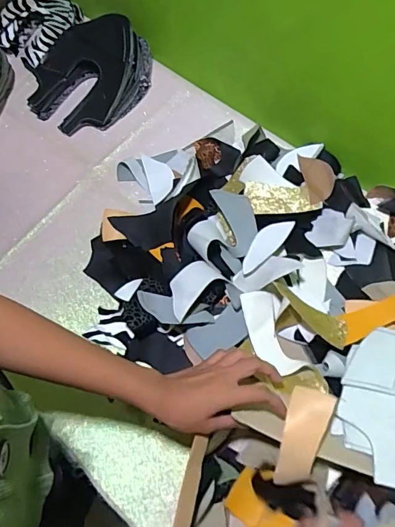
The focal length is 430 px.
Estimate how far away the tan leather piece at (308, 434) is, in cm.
47.3
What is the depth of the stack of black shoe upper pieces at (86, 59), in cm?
82.3
